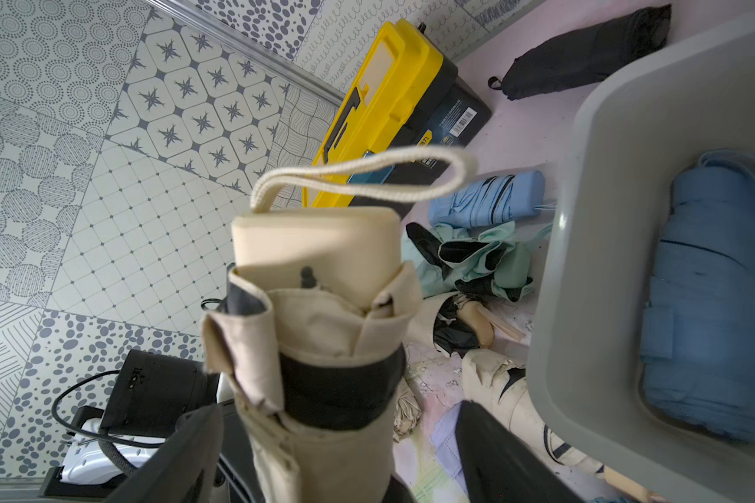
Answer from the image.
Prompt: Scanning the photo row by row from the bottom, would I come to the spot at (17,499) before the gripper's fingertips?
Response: yes

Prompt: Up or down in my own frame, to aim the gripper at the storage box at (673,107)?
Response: up

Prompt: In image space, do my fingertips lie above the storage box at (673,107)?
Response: no

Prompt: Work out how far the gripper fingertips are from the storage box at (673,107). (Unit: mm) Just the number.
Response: 280

